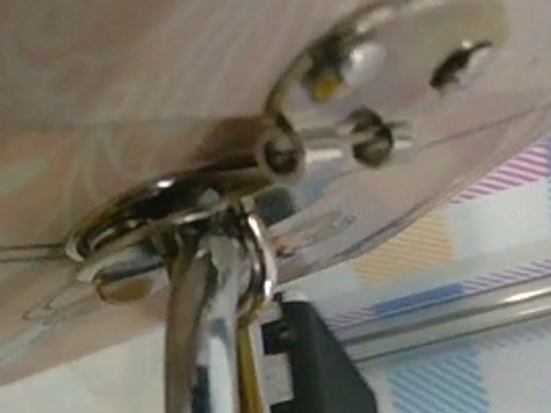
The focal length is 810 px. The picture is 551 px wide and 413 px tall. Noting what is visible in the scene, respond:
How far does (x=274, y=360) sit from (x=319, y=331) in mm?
40

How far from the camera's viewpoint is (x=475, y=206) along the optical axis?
0.671 metres

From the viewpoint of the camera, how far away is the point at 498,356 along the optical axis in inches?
30.39

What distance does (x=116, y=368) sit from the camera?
0.375 m

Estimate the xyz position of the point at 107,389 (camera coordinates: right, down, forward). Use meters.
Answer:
(-0.076, 0.082, 0.362)

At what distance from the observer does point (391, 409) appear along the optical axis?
2.547 ft

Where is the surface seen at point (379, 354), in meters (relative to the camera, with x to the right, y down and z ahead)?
(0.101, 0.145, 0.792)

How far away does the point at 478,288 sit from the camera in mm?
775

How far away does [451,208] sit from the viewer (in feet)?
2.188

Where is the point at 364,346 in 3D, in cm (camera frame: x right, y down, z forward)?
(8.7, 13.7, 79.4)

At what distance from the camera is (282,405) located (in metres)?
0.488

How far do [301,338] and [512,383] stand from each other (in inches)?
12.96

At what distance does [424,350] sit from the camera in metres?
0.788

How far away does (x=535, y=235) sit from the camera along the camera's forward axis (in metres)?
0.715
